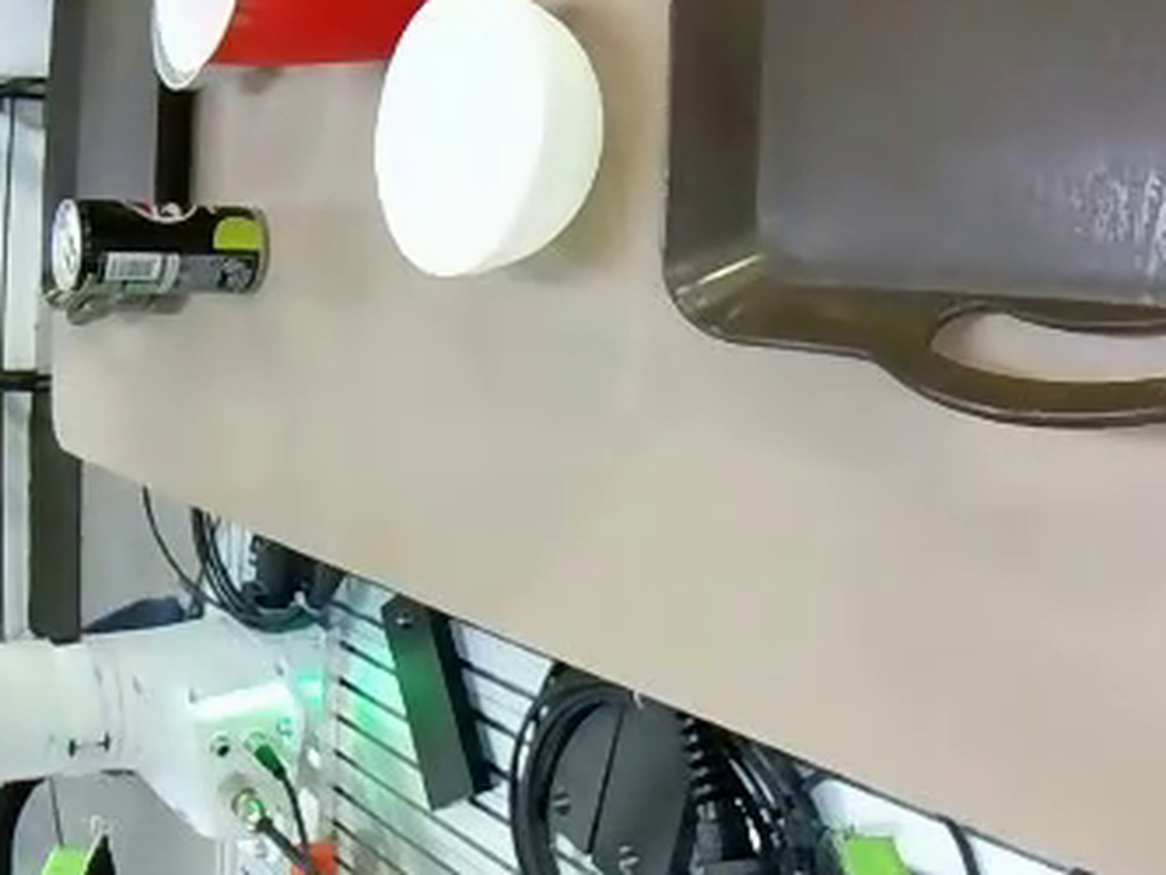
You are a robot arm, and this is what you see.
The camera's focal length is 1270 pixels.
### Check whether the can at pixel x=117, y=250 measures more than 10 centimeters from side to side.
No

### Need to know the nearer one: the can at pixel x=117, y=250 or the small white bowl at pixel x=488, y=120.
The small white bowl

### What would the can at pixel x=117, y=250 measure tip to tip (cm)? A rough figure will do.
12 centimeters

